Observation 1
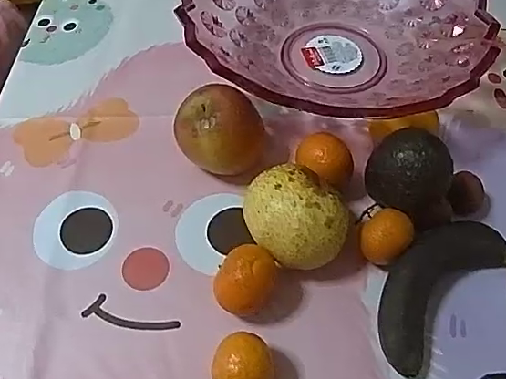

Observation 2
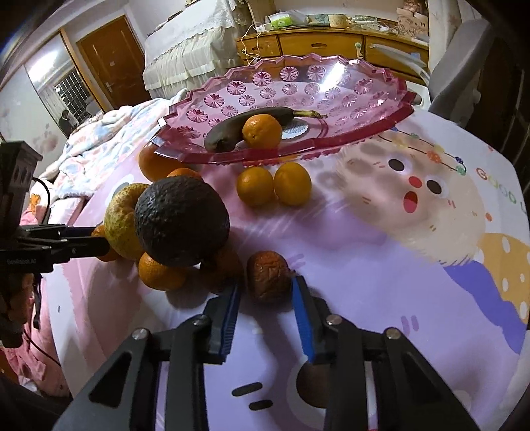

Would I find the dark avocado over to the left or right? Left
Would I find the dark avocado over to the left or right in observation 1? Right
